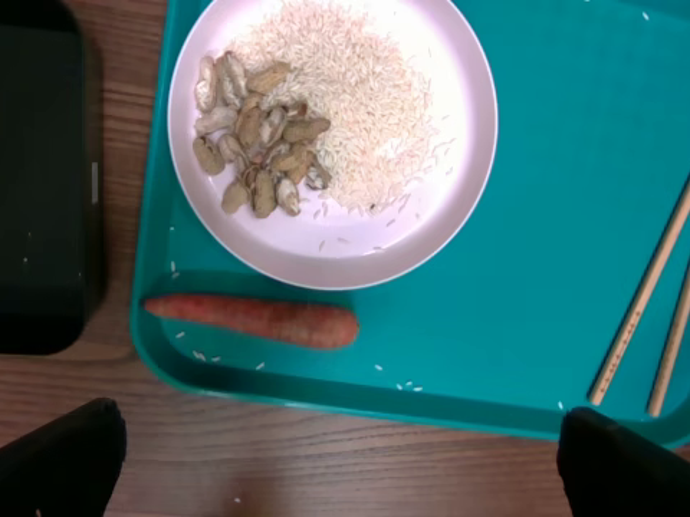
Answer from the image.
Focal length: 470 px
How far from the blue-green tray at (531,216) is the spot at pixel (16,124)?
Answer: 31.5 centimeters
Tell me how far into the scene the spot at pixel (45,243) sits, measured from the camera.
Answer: 27.6 centimeters.
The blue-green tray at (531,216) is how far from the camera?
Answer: Maybe 30.6 centimeters.
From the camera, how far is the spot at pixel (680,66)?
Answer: Close to 29.7 centimeters.
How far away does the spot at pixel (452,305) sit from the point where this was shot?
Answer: Close to 31.2 centimeters.
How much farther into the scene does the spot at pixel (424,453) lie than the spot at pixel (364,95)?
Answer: Approximately 6.6 centimeters.
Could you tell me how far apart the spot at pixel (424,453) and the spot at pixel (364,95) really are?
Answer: Roughly 24.8 centimeters in a straight line.
